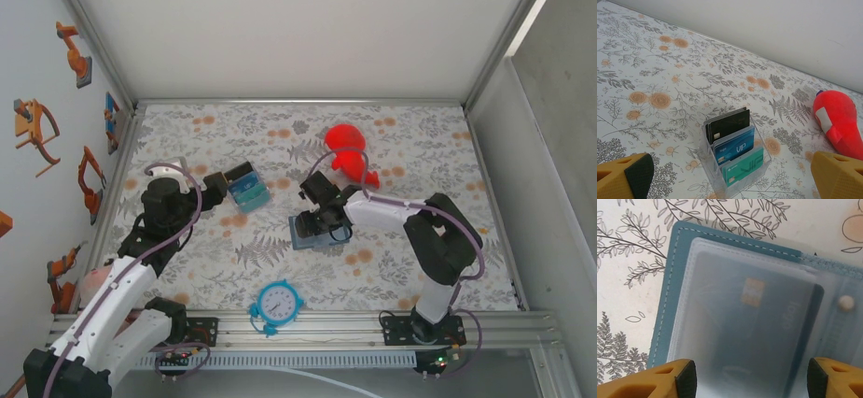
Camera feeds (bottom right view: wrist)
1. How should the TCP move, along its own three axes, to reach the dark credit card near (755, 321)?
2mm to the right, then 12mm up, then 16mm forward
